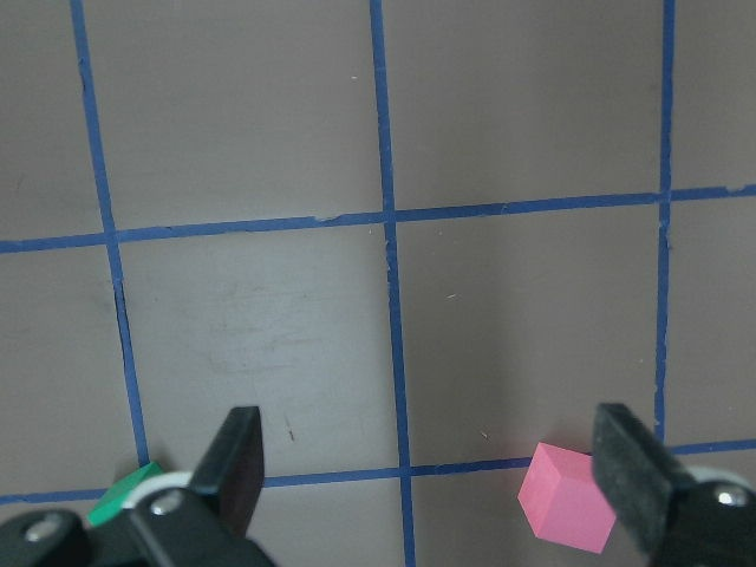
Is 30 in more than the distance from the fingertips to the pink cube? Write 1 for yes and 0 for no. 1
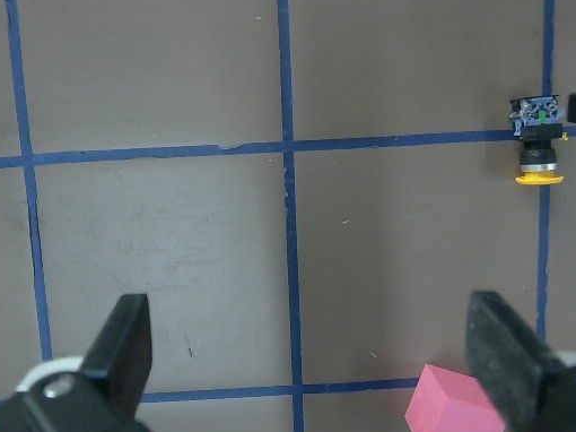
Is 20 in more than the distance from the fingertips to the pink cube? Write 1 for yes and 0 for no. 1
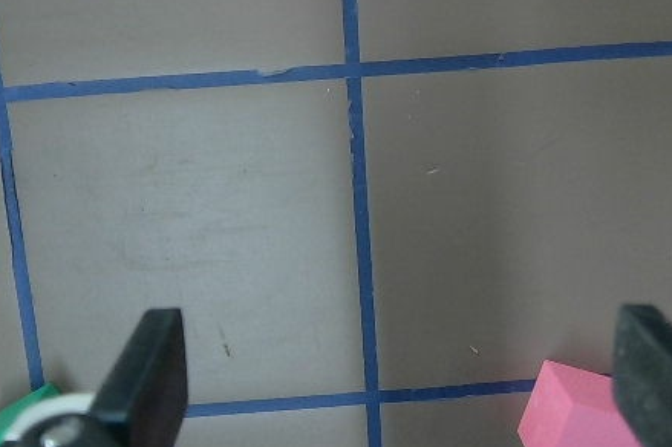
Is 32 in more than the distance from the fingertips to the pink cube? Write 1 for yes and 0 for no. 1
